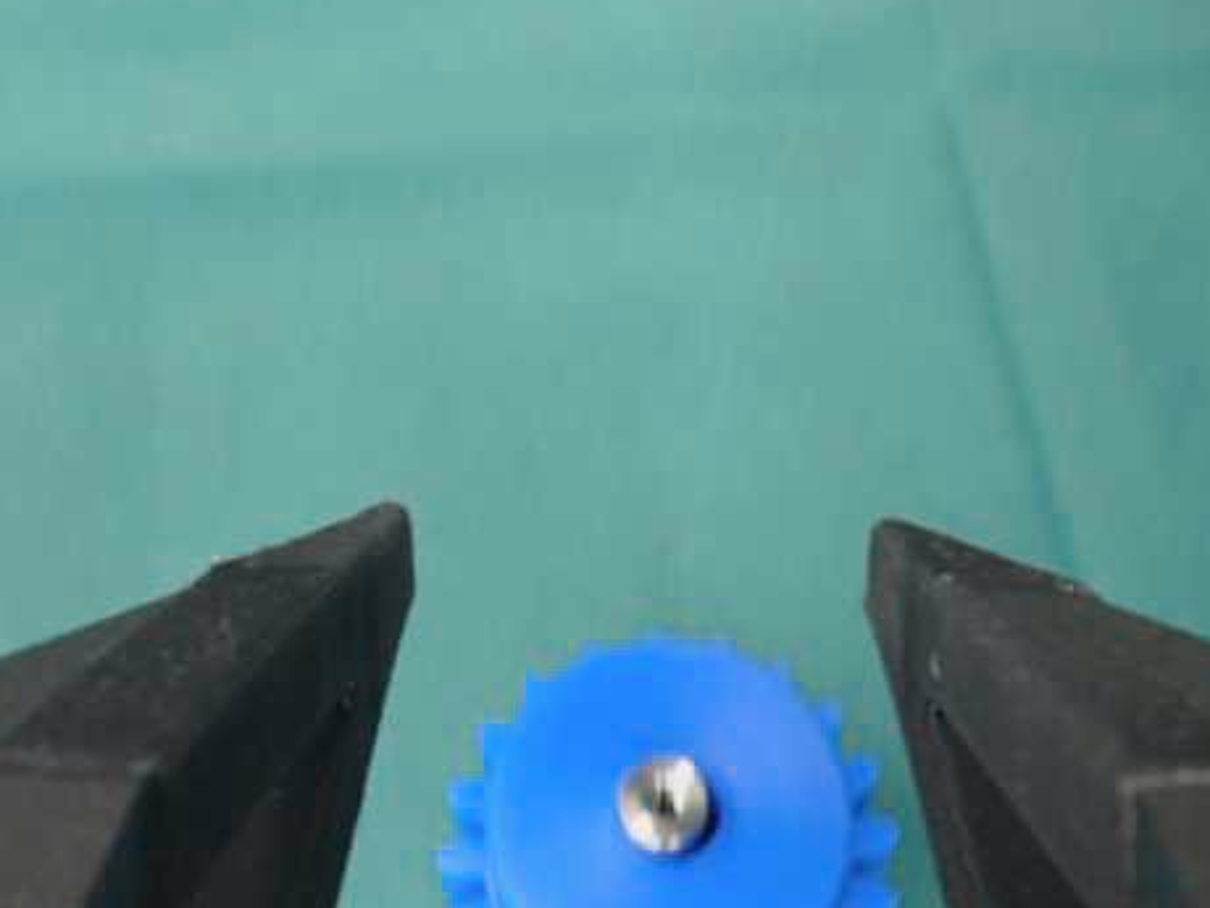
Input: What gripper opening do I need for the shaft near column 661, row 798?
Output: about 1.2 centimeters
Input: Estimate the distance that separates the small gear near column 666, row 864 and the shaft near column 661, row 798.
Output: about 0.9 centimeters
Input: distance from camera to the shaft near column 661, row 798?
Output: about 22.4 centimeters
